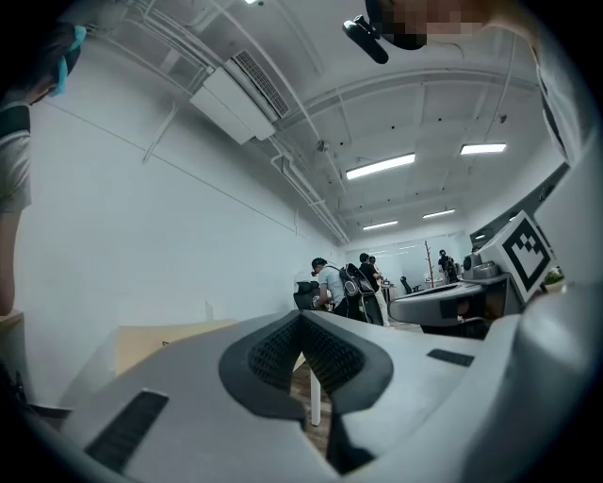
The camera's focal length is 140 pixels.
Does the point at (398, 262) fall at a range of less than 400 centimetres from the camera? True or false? False
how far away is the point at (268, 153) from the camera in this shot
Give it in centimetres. 230.0
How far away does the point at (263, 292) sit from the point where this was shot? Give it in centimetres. 186.4
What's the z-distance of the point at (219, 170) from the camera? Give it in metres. 1.489
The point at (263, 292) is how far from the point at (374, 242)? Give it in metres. 5.261
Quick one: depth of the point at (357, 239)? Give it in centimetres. 601.1
